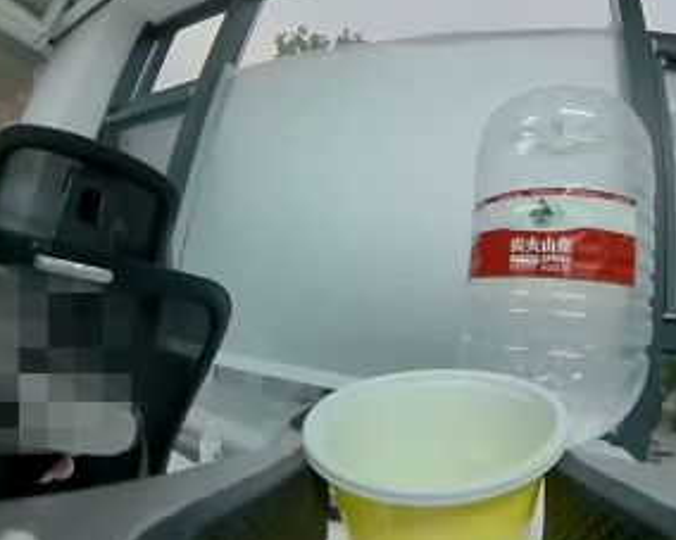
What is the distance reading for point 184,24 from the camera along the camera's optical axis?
1913 mm

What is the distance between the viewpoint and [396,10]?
119.6 centimetres

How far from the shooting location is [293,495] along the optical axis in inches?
3.75

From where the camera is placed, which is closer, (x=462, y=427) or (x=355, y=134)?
(x=462, y=427)

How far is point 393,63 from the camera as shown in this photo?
1.14 meters

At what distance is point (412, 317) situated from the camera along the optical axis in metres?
0.97

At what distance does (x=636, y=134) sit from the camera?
307 mm

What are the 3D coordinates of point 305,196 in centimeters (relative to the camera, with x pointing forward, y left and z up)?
(121.0, 11.0, 24.3)

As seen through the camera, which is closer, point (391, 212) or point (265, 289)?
point (391, 212)

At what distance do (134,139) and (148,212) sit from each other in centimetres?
163.9

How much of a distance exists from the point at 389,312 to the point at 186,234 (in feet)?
3.04

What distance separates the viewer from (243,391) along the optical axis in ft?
4.25

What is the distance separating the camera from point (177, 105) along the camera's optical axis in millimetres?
1640

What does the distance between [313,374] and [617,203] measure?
952 millimetres

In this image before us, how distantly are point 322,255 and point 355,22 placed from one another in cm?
93.6

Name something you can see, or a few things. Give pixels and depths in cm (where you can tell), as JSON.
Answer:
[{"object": "bottle", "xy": [560, 253], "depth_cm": 30.1}, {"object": "cup", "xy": [439, 510]}]

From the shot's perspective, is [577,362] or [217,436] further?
[217,436]

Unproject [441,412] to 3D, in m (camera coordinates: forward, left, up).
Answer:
(0.113, -0.034, -0.049)
